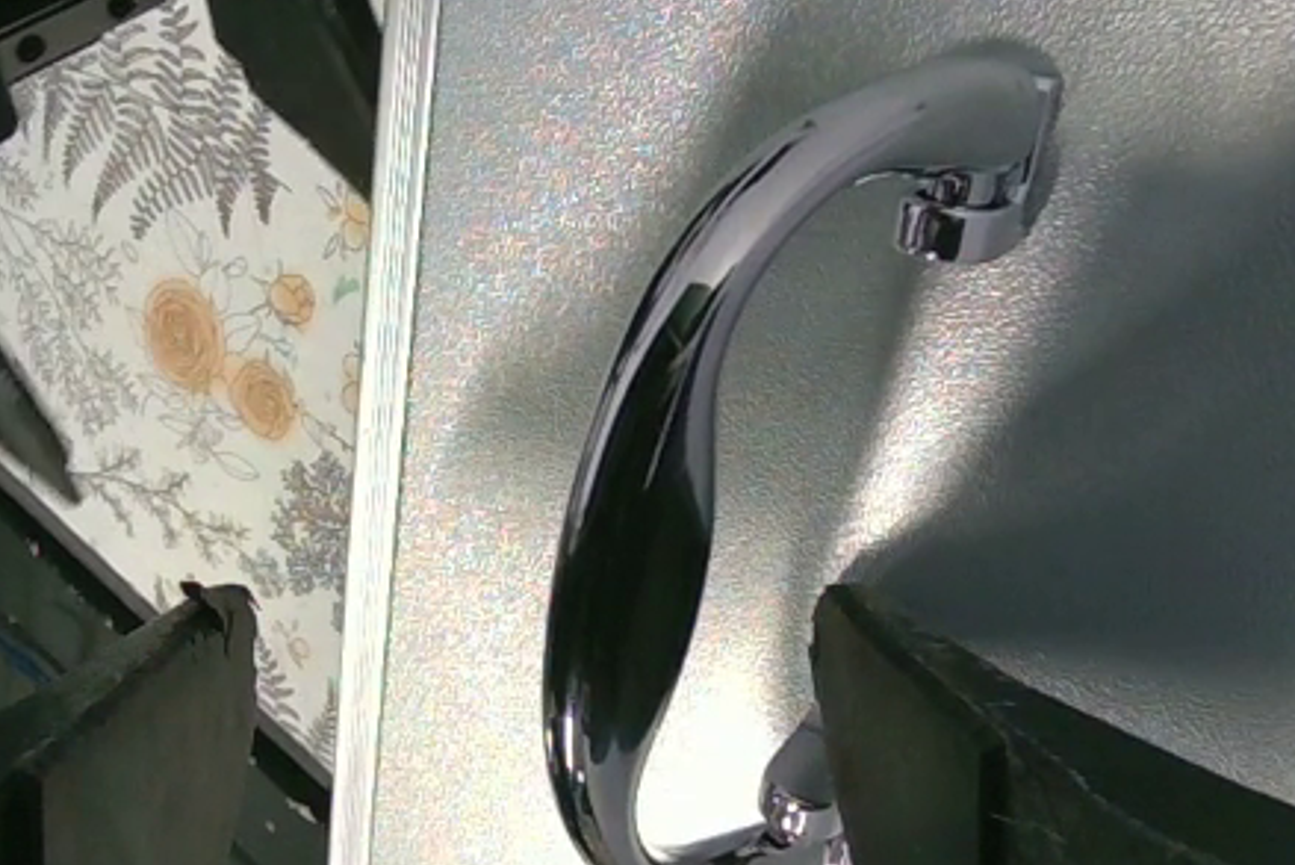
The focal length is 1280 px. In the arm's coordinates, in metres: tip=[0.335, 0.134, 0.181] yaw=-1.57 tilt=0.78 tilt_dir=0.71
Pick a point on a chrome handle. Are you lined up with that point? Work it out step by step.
Chrome handle: pixel (942, 128)
Going straight down, the gripper lands at: (623, 554)
Gap right in the picture ≈ 0.040 m
Gap up in the picture ≈ 0.055 m
Picture right, in the arm's axes = (cos(yaw), sin(yaw)) = (cos(-1.57), sin(-1.57)) = (0.001, -1.000)
Picture up, in the arm's axes = (-sin(yaw), cos(yaw)) = (1.000, 0.001)
Move = gap right × picture right + gap up × picture up = 0.040 × (0.001, -1.000) + 0.055 × (1.000, 0.001) = (0.055, -0.040) m
New position = tip + move = (0.335, 0.134) + (0.055, -0.040) = (0.390, 0.094) m
Distance to move = √(0.055² + (-0.040)²) = 0.068 m
Lined up (within 0.02 m)? 0.068 ≥ 0.02, so no
